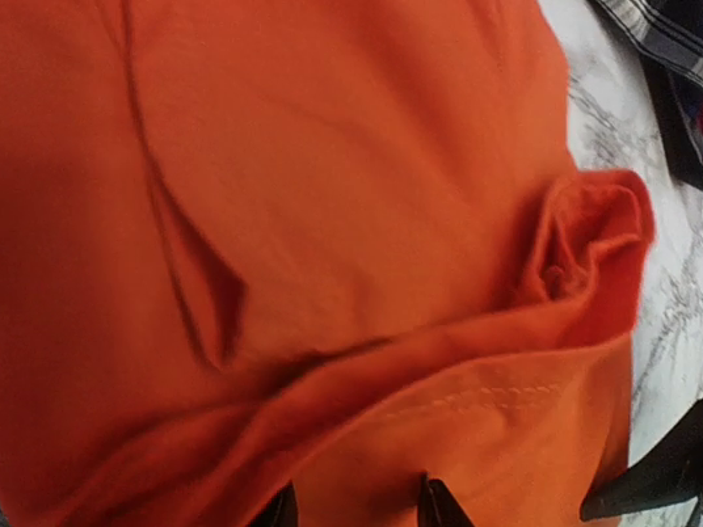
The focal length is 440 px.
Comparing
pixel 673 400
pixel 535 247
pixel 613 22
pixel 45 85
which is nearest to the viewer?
pixel 45 85

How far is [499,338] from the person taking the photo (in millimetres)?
116

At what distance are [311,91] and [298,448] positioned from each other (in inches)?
3.23

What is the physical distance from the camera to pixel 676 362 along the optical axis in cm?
29.4

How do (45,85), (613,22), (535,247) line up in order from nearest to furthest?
(45,85)
(535,247)
(613,22)

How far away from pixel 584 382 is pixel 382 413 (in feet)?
0.356

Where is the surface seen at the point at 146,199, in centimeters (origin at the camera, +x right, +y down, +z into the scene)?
(-4.2, -1.3, 8.3)

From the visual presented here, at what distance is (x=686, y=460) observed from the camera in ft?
0.472

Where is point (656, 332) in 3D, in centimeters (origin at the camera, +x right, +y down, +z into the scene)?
(21.6, 4.8, 26.0)

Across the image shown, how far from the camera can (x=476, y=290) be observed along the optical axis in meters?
0.123

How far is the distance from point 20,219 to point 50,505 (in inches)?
2.23

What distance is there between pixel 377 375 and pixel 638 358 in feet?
0.734

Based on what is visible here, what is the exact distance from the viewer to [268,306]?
0.092 metres

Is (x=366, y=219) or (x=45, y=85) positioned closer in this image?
(x=45, y=85)

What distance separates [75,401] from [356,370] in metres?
0.061

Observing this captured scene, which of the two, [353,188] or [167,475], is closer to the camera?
[167,475]

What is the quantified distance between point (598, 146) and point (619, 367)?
11.9 cm

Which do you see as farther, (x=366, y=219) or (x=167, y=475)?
(x=366, y=219)

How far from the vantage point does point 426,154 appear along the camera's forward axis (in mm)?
115

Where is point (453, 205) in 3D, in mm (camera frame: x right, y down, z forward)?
(28, -16, 119)

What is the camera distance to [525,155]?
0.140 meters

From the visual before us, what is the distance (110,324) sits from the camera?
7.7 cm

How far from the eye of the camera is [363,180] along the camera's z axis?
10.5 centimetres
